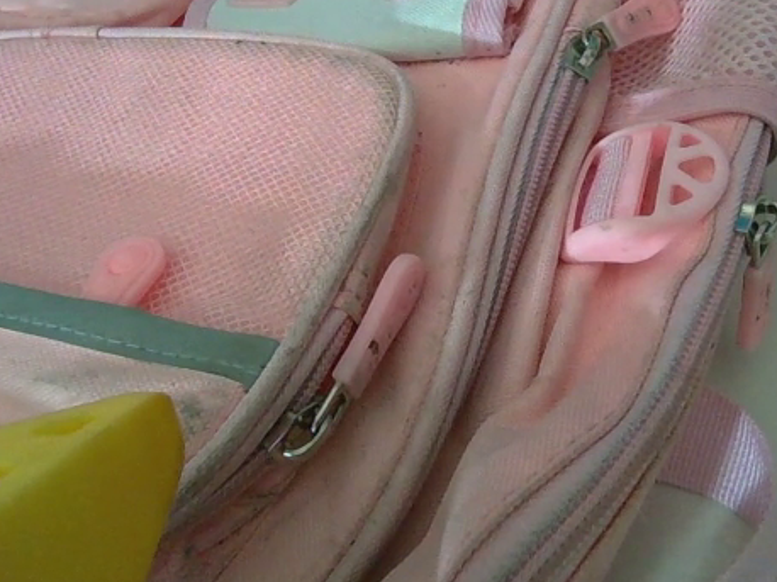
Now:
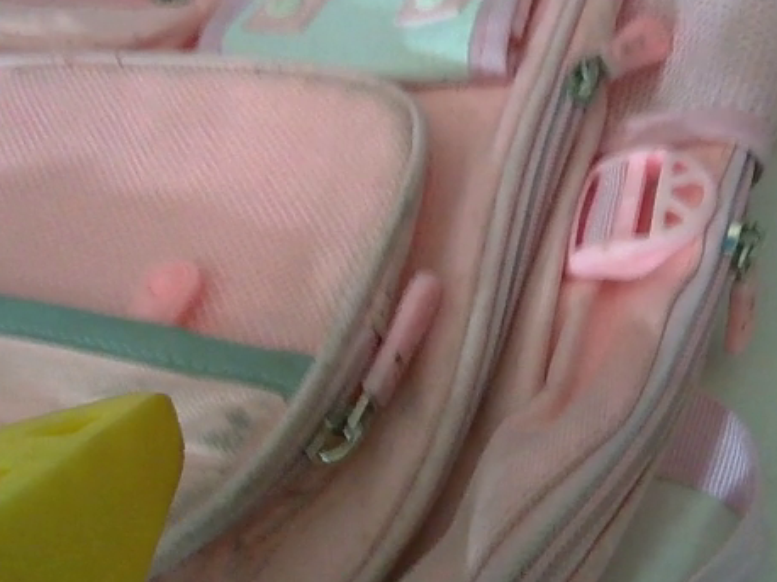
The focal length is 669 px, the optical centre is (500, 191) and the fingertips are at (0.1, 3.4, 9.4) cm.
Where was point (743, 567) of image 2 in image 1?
out of view
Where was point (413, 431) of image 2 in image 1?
[389, 426]
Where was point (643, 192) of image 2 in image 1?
[648, 168]
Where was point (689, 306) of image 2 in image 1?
[698, 289]
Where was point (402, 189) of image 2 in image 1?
[385, 162]
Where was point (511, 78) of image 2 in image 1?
[508, 50]
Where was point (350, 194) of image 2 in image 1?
[328, 168]
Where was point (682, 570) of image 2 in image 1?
out of view
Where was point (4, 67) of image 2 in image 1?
out of view
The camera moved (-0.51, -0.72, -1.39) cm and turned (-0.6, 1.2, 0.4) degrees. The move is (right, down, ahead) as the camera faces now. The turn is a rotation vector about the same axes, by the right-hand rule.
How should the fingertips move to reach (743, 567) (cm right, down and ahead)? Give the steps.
In image 1: out of view, so can't triangulate
Depth ~ 14.6 cm
Right of the camera = (x - centre x) * depth / focal length = (743 - 500) * 14.6 / 669 = 5.3 cm
Down from the camera = (y - centre y) * depth / focal length = (567 - 191) * 14.6 / 669 = 8.2 cm
Offset = (right, down, depth) - fingertips = (5.3, 8.2, 14.6) - (0.1, 3.4, 9.4) = (5.2, 4.8, 5.2) cm
Would closing now pinch that exact spot? no
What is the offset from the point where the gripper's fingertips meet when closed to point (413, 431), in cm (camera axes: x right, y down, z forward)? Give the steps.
In image 1: (389, 426)
Lens distortion: small
With the camera's turn undone = (389, 426) rotated by (0.6, -1.2, -0.4) degrees = (377, 420)
Parallax in x = 377 - 413 = -36 px
Pixels from centre = 377 - 500 = -123 px
Depth = (focal length * move right - pixels from centre * move ahead) / parallax = (669 * (-0.51) - (-123) * (-1.39)) / (-36) = (-341.19 - 170.97) / (-36) = -512.16 / (-36) = 14.2 cm
Right of the camera = (x - centre x) * depth / focal length = (413 - 500) * 14.2 / 669 = -1.8 cm
Down from the camera = (y - centre y) * depth / focal length = (431 - 191) * 14.2 / 669 = 5.1 cm
Offset = (right, down, depth) - fingertips = (-1.8, 5.1, 14.2) - (0.1, 3.4, 9.4) = (-1.9, 1.7, 4.8) cm
Would closing now pinch that exact spot? no
